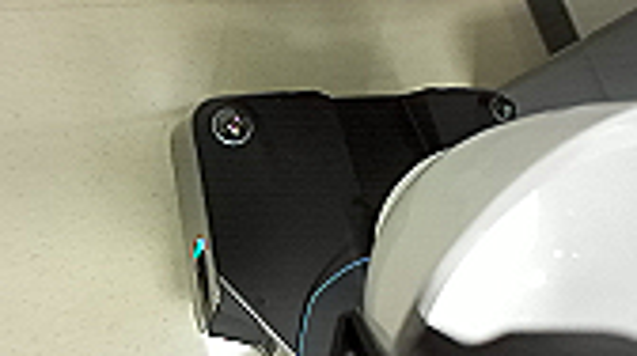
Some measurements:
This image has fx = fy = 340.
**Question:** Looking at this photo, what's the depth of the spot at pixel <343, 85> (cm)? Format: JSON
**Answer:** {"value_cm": 94.2}

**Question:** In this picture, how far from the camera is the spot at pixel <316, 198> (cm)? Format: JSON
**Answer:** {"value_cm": 49.0}

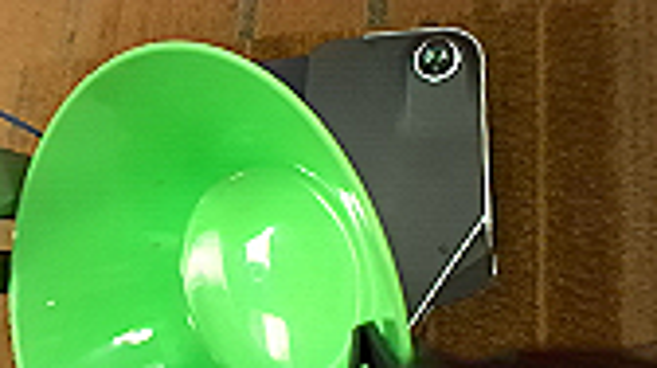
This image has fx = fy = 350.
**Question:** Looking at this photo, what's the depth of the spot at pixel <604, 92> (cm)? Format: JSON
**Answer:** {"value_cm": 61.2}

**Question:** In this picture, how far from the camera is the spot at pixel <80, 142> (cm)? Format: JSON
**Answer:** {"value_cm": 17.1}

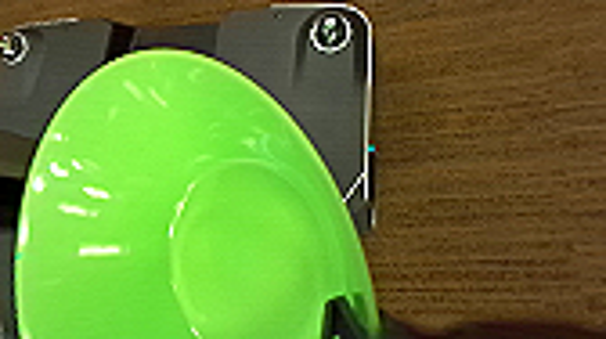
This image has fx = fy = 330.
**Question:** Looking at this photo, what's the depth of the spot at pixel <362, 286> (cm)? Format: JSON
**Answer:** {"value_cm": 11.8}

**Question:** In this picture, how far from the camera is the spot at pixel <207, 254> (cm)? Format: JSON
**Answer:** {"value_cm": 17.8}

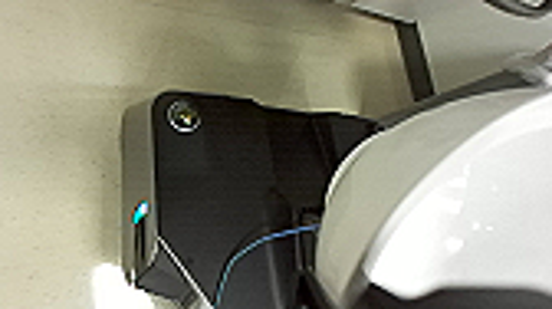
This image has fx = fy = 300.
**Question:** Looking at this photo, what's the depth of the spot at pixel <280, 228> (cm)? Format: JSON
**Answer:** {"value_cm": 53.6}

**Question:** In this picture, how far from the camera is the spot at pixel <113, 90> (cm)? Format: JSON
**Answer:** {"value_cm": 76.2}

